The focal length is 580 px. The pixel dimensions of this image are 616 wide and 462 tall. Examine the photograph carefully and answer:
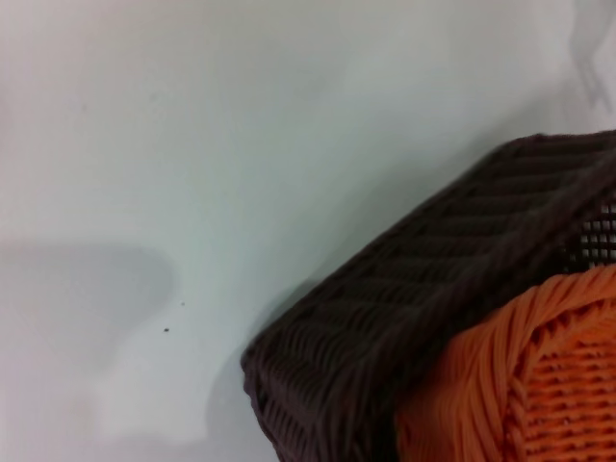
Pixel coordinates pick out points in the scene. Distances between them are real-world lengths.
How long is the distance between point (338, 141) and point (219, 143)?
0.064 metres

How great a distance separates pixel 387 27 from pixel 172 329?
17.7 cm

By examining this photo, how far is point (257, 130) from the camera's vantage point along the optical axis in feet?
0.838

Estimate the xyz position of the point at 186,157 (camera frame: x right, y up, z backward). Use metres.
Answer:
(-0.052, 0.031, -0.238)

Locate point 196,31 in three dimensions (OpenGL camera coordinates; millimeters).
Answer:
(-46, 79, -231)

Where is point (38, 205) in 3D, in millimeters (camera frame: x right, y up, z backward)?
(-98, 10, -208)

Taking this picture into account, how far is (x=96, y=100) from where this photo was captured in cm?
21.4

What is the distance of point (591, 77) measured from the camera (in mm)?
405

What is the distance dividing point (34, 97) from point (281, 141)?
0.336ft

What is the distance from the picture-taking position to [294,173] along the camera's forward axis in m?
0.271

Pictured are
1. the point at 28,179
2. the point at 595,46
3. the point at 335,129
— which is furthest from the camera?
the point at 595,46

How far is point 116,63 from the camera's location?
21.6 centimetres

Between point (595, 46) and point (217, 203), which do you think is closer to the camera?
point (217, 203)

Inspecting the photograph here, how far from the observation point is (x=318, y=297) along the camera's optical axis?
0.270 meters

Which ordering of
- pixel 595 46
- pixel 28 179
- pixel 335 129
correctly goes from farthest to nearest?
1. pixel 595 46
2. pixel 335 129
3. pixel 28 179

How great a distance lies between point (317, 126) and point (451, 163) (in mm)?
100

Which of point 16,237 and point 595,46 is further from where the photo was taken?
point 595,46

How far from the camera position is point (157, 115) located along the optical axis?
22.8 cm

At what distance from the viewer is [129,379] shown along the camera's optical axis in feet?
0.788

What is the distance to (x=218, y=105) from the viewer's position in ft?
0.796

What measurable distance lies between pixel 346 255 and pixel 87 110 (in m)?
0.143

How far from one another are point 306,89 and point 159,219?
0.295ft

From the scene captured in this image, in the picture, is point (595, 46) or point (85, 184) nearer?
point (85, 184)
